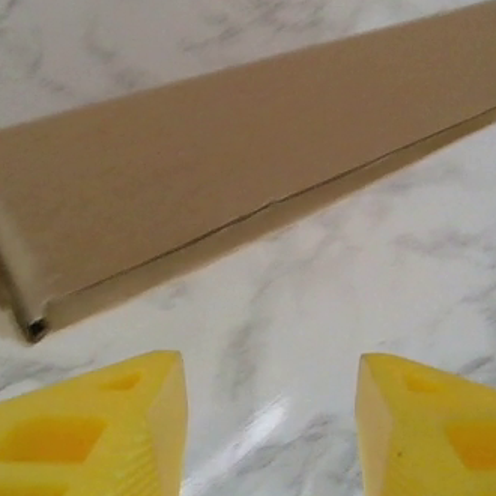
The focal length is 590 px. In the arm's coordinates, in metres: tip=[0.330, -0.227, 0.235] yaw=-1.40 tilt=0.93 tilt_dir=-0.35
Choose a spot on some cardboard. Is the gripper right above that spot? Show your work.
Cardboard: at (50, 218)
Spot straight below the gripper: (10, 359)
Offset right in the picture ≈ -0.024 m (measured in the arm's xy plane; from this camera angle, the point appears right of the landing spot)
Offset up in the picture ≈ 0.035 m
Picture right, in the arm's axes = (cos(yaw), sin(yaw)) = (cos(-1.40), sin(-1.40)) = (0.170, -0.985)
Picture up, in the arm's axes = (-sin(yaw), cos(yaw)) = (0.985, 0.170)
Move = offset right × picture right + offset up × picture up = -0.024 × (0.170, -0.985) + 0.035 × (0.985, 0.170) = (0.030, 0.030) m
Target = tip + move = (0.330, -0.227) + (0.030, 0.030) = (0.360, -0.197) m
Length of the move = √(0.030² + 0.030²) = 0.042 m
Lined up (within 0.02 m)? 0.042 ≥ 0.02, so no
